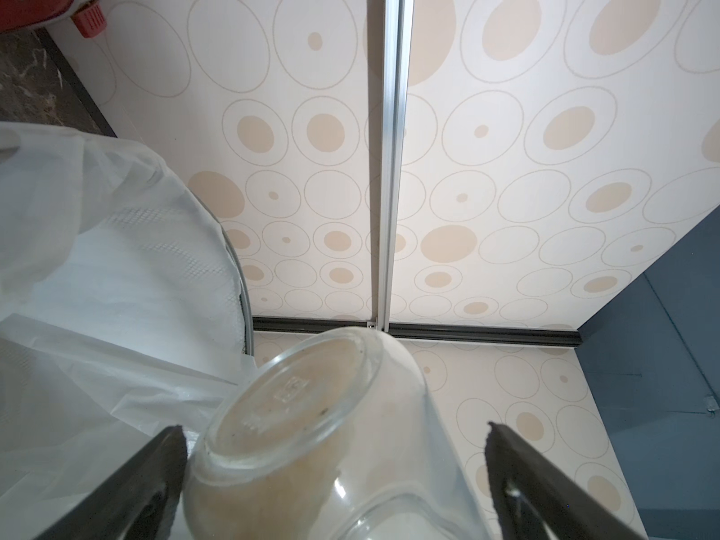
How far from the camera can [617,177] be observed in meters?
0.502

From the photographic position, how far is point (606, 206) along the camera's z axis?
54.4cm

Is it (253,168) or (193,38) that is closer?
(193,38)

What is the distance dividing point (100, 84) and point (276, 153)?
25.7 centimetres

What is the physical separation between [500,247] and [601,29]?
34.2cm

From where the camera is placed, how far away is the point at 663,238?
59.5cm

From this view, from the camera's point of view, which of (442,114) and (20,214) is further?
(442,114)

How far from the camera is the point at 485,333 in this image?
860 mm

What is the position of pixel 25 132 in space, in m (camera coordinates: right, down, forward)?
(-0.105, -0.041, 0.085)

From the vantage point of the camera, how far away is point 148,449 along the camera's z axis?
7.2 centimetres

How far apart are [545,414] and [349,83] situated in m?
0.811

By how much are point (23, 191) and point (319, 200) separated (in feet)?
1.594

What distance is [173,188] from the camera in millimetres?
154

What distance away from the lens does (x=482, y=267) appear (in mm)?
675

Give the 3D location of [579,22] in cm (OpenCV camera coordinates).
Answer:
(23.9, -25.4, 35.2)

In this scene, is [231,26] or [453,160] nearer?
[231,26]

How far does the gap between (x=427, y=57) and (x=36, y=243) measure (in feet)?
1.370

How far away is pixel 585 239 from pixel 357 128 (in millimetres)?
474

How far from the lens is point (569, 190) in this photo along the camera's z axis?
1.710ft

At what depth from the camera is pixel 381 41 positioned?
0.365 metres

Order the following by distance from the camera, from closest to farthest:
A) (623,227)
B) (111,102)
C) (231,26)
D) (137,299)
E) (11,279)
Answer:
1. (11,279)
2. (137,299)
3. (231,26)
4. (111,102)
5. (623,227)

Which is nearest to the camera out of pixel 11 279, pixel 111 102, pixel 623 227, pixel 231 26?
pixel 11 279

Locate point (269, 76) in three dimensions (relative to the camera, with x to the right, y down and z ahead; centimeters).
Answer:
(-12.3, -24.5, 39.7)
